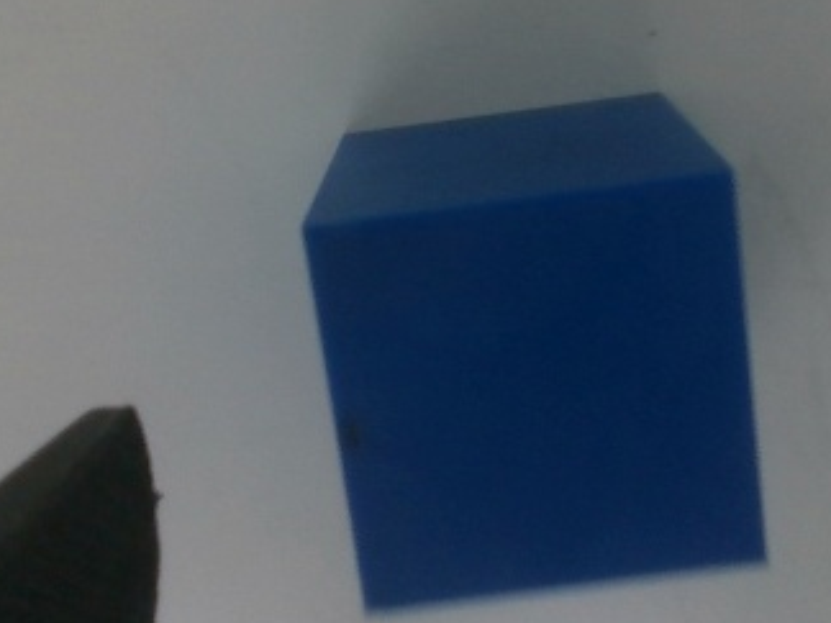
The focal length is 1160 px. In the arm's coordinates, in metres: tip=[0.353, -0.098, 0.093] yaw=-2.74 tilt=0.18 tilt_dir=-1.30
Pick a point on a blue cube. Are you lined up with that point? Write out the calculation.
Blue cube: pixel (537, 344)
Spot straight below the gripper: (518, 405)
Offset right in the image ≈ 0.002 m
Offset up in the image ≈ 0.008 m
Image right, in the arm's axes = (cos(yaw), sin(yaw)) = (cos(-2.74), sin(-2.74)) = (-0.920, -0.391)
Image up, in the arm's axes = (-sin(yaw), cos(yaw)) = (0.391, -0.920)
Move = offset right × image right + offset up × image up = 0.002 × (-0.920, -0.391) + 0.008 × (0.391, -0.920) = (0.001, -0.008) m
New position = tip + move = (0.353, -0.098) + (0.001, -0.008) = (0.354, -0.106) m
Distance to move = √(0.001² + (-0.008)²) = 0.008 m
Lined up (within 0.02 m)? 0.008 < 0.02, so yes
